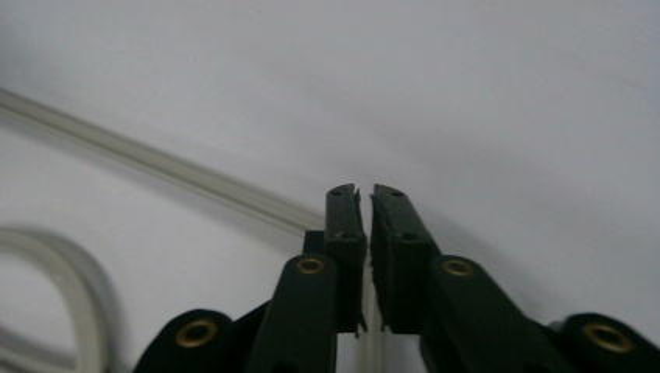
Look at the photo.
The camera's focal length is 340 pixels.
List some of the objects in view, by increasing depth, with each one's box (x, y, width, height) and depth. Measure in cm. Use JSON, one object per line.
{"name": "white cable", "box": [0, 228, 109, 145], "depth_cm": 14.2}
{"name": "white cable", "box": [0, 89, 324, 147], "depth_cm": 15.8}

